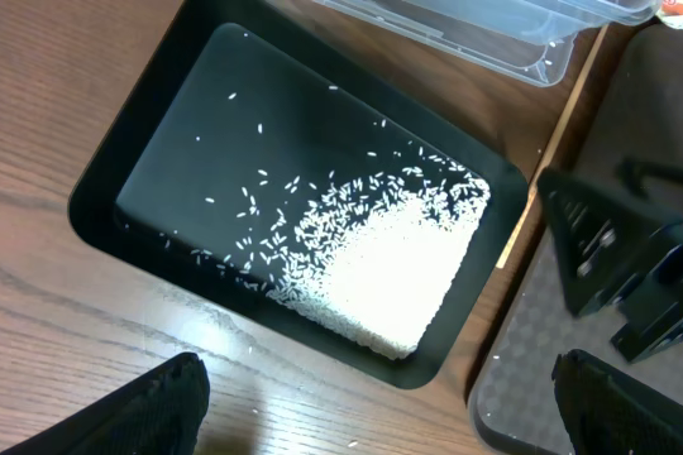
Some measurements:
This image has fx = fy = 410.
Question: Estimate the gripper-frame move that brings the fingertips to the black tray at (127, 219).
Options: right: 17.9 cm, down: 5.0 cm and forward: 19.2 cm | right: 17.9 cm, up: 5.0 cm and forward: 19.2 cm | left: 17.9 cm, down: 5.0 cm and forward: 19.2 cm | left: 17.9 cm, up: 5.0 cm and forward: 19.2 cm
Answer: left: 17.9 cm, down: 5.0 cm and forward: 19.2 cm

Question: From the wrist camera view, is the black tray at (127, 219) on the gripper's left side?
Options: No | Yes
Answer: Yes

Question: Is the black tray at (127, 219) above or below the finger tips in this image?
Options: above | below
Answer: above

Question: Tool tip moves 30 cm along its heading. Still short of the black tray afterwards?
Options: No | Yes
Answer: No

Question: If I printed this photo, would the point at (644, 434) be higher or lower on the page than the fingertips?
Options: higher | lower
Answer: lower

